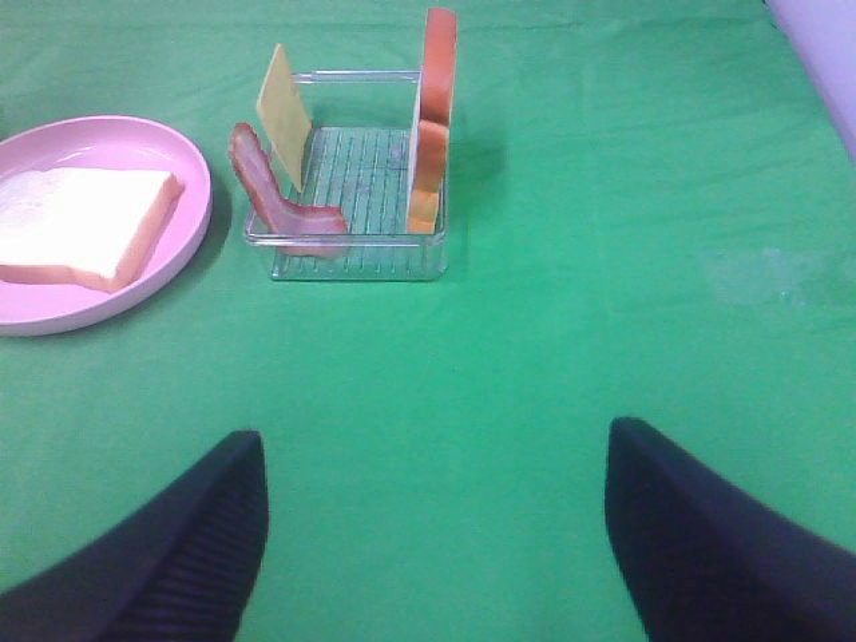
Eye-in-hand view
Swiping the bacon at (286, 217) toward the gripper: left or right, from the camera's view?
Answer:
right
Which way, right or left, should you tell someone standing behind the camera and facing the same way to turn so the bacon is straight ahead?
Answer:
left
